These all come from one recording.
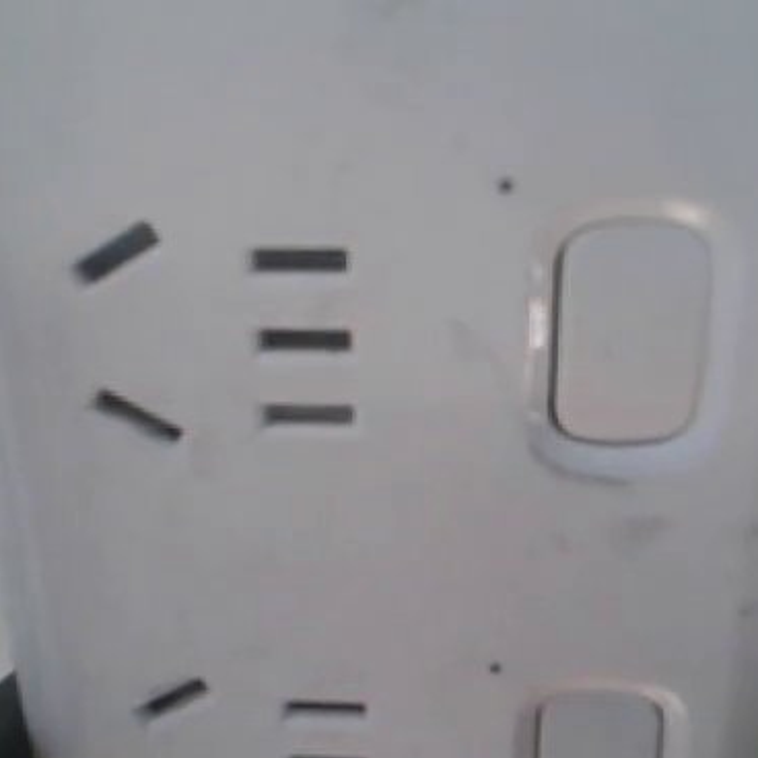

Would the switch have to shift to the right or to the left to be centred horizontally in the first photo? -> left
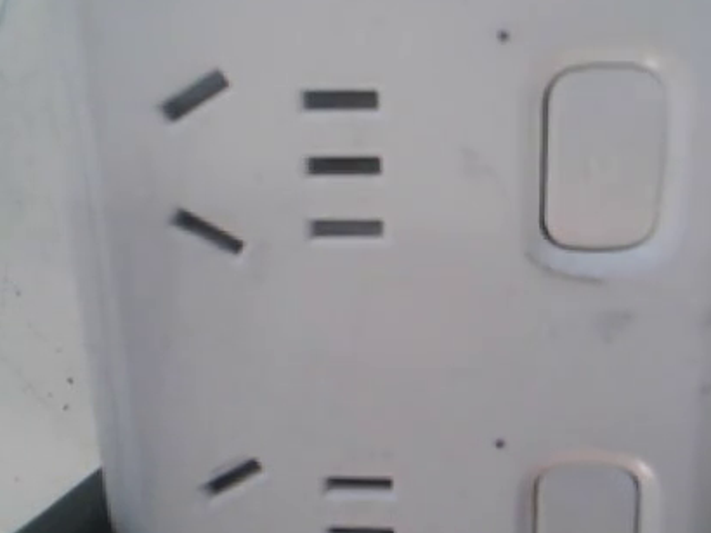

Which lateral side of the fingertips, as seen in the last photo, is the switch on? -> right
